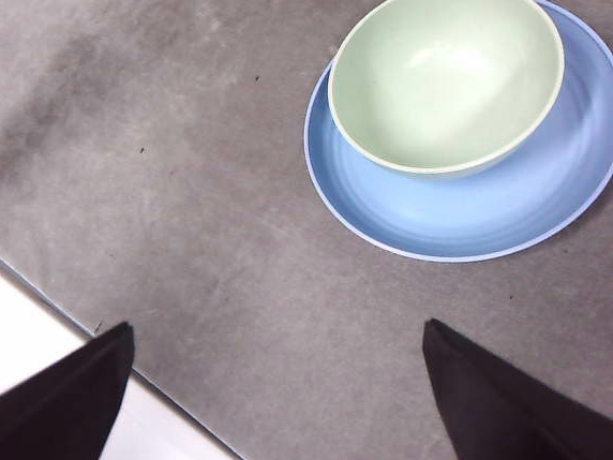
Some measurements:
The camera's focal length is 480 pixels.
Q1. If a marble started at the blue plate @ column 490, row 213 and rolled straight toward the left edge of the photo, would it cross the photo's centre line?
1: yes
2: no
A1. 1

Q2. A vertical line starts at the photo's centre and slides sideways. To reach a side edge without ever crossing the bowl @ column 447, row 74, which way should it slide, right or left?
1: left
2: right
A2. 1

